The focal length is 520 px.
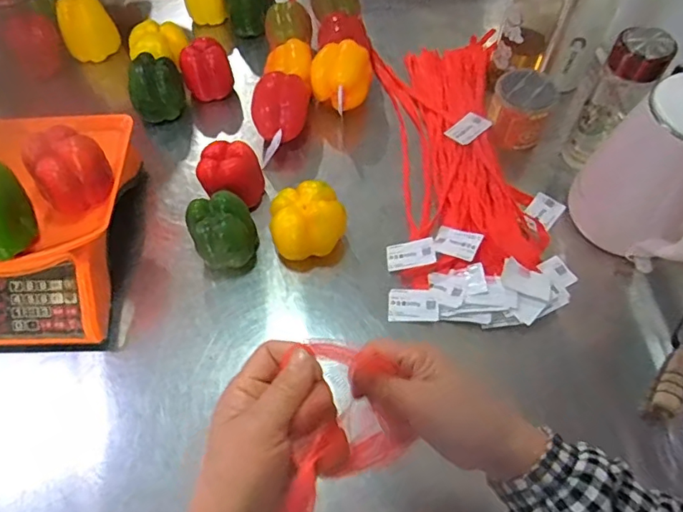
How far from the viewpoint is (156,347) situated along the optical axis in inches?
25.57

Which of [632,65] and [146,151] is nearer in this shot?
[632,65]

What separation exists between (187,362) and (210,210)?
0.620 feet

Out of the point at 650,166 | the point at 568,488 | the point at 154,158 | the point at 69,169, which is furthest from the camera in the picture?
the point at 154,158

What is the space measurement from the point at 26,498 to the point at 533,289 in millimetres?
627

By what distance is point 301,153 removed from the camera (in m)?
0.832

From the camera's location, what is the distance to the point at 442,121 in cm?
82.6

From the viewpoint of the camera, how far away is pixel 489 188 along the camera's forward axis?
0.742m

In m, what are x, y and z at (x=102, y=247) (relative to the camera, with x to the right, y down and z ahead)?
(-0.300, -0.010, 0.638)

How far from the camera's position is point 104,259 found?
2.106 feet

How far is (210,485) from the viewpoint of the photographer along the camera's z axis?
30.1 cm

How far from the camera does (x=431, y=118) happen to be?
83.7 cm

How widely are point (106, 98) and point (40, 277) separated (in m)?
0.482

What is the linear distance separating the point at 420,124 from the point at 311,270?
1.028 ft

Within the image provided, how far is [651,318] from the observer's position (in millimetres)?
876

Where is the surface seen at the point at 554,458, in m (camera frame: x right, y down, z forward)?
(0.146, 0.139, 0.376)

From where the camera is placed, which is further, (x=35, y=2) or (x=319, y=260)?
(x=35, y=2)

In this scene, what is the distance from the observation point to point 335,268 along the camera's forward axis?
0.710 metres

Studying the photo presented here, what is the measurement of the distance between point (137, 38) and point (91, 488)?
69.9 cm

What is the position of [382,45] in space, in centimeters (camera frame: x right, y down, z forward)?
(7.7, -39.7, 97.6)

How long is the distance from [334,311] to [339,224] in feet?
0.372

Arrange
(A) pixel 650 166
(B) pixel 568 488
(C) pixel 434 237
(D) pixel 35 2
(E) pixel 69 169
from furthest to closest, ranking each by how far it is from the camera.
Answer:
(D) pixel 35 2, (C) pixel 434 237, (A) pixel 650 166, (E) pixel 69 169, (B) pixel 568 488

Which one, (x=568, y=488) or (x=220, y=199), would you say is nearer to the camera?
(x=568, y=488)
